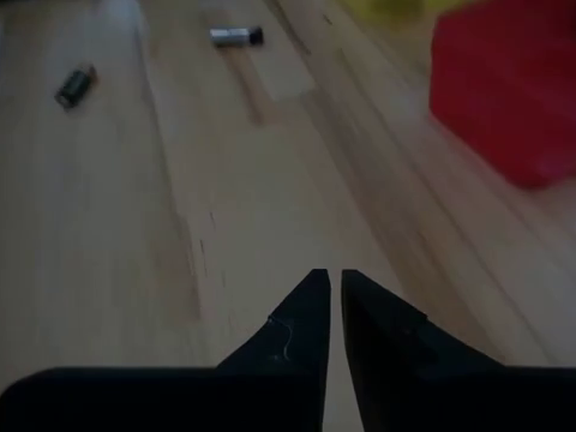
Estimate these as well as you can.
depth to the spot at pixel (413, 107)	30.2 centimeters
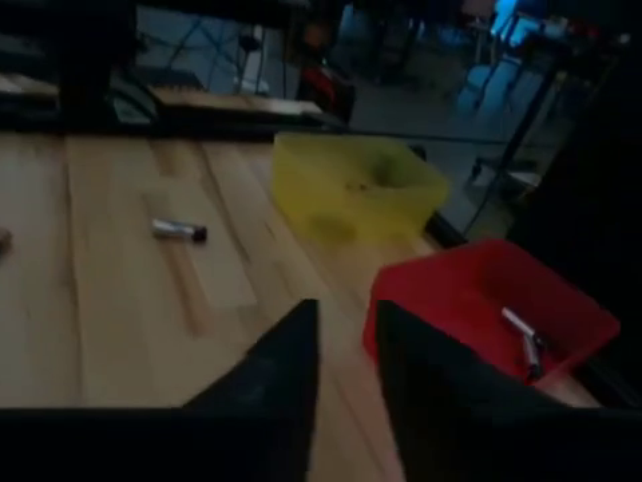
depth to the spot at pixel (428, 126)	368.8 centimeters
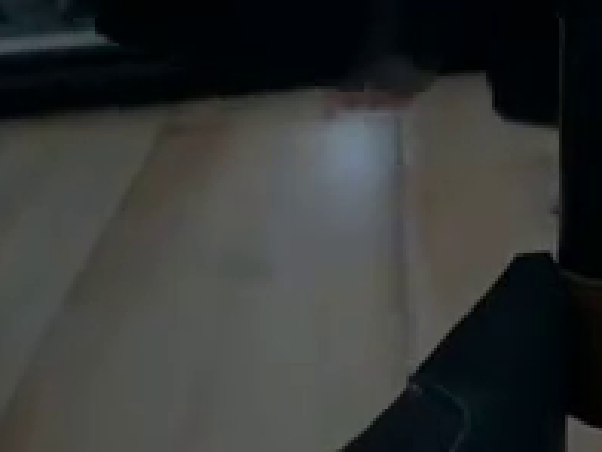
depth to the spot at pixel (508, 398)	7.1 centimeters
